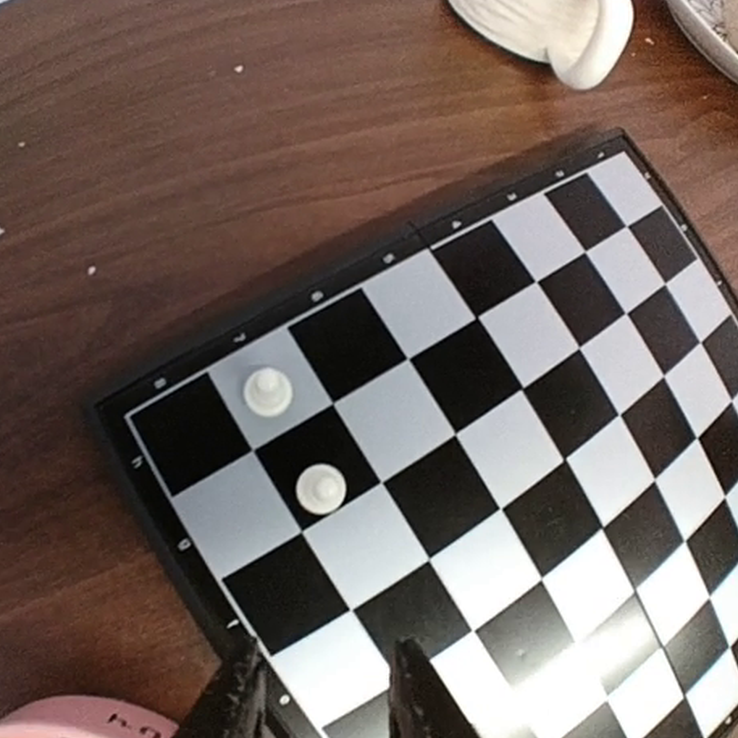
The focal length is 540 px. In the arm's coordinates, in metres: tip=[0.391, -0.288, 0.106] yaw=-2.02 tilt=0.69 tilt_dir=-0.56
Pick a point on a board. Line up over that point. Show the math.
Board: pixel (540, 393)
Going straight down, the gripper lands at: (305, 601)
Gap right in the image ≈ 0.087 m
Gap up in the image ≈ 0.073 m
Image right, in the arm's axes = (cos(yaw), sin(yaw)) = (cos(-2.02), sin(-2.02)) = (-0.434, -0.901)
Image up, in the arm's axes = (-sin(yaw), cos(yaw)) = (0.901, -0.434)
Move = gap right × image right + gap up × image up = 0.087 × (-0.434, -0.901) + 0.073 × (0.901, -0.434) = (0.028, -0.110) m
Target = tip + move = (0.391, -0.288) + (0.028, -0.110) = (0.419, -0.398) m
Distance to move = √(0.028² + (-0.110)²) = 0.114 m
Lined up before moving (within 0.02 m)? 0.114 ≥ 0.02, so no
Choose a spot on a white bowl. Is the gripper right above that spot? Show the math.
White bowl: pixel (693, 13)
Going straight down, the gripper lands at: (305, 601)
Gap right in the image ≈ 0.243 m
Gap up in the image ≈ 0.323 m
Image right, in the arm's axes = (cos(yaw), sin(yaw)) = (cos(-2.02), sin(-2.02)) = (-0.434, -0.901)
Image up, in the arm's axes = (-sin(yaw), cos(yaw)) = (0.901, -0.434)
Move = gap right × image right + gap up × image up = 0.243 × (-0.434, -0.901) + 0.323 × (0.901, -0.434) = (0.186, -0.359) m
Target = tip + move = (0.391, -0.288) + (0.186, -0.359) = (0.577, -0.647) m
Distance to move = √(0.186² + (-0.359)²) = 0.404 m
Lined up (within 0.02 m)? 0.404 ≥ 0.02, so no
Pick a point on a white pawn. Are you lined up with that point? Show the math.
White pawn: pixel (267, 388)
Going straight down, the gripper lands at: (305, 601)
Gap right in the image ≈ -0.014 m
Gap up in the image ≈ 0.071 m
Image right, in the arm's axes = (cos(yaw), sin(yaw)) = (cos(-2.02), sin(-2.02)) = (-0.434, -0.901)
Image up, in the arm's axes = (-sin(yaw), cos(yaw)) = (0.901, -0.434)
Move = gap right × image right + gap up × image up = -0.014 × (-0.434, -0.901) + 0.071 × (0.901, -0.434) = (0.070, -0.018) m
Target = tip + move = (0.391, -0.288) + (0.070, -0.018) = (0.461, -0.306) m
Distance to move = √(0.070² + (-0.018)²) = 0.072 m
Lined up (within 0.02 m)? 0.072 ≥ 0.02, so no
